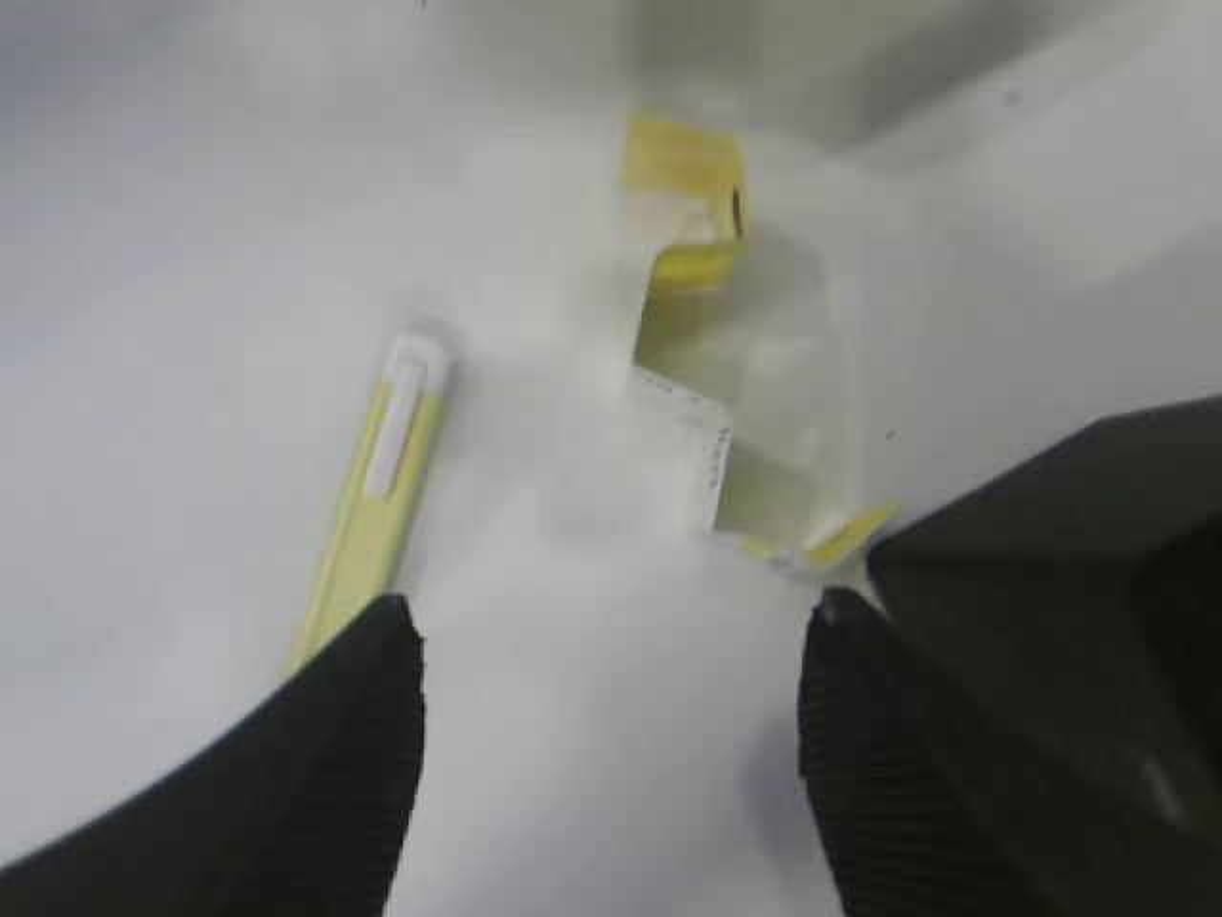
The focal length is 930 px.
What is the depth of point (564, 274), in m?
0.228
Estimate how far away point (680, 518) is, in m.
0.223
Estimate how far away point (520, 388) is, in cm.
22.4
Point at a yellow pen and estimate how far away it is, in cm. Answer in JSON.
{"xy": [384, 488], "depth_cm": 20.8}
